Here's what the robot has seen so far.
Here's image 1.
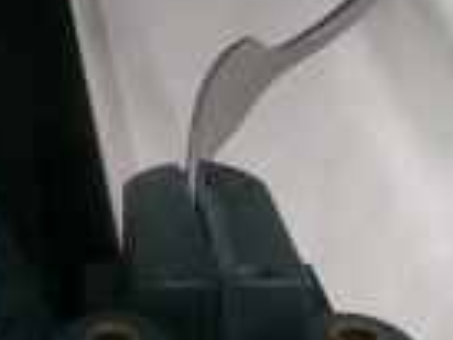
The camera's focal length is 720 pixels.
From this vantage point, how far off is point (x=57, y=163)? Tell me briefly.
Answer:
Maybe 0.28 m.
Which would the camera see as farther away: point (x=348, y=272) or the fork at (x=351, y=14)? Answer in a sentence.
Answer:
That would be the fork at (x=351, y=14).
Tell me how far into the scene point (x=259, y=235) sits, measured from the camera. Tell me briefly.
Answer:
Estimated at 0.09 m.
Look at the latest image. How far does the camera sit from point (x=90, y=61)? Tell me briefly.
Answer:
0.23 m, roughly.
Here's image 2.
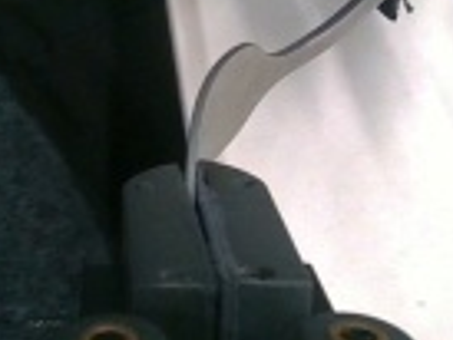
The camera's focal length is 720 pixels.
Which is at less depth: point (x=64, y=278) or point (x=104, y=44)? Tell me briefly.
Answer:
Point (x=64, y=278), I think.
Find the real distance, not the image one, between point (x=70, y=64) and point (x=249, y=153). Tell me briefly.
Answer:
approx 0.12 m
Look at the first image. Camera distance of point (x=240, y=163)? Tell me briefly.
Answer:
0.22 m from the camera.
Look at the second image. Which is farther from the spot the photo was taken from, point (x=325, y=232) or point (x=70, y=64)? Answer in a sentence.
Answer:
It's point (x=70, y=64).
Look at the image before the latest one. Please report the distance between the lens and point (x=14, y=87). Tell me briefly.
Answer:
Around 0.31 m.
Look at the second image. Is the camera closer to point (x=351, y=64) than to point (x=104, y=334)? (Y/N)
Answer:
N
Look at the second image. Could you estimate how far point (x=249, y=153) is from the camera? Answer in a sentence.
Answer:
It's roughly 0.22 m from the lens.
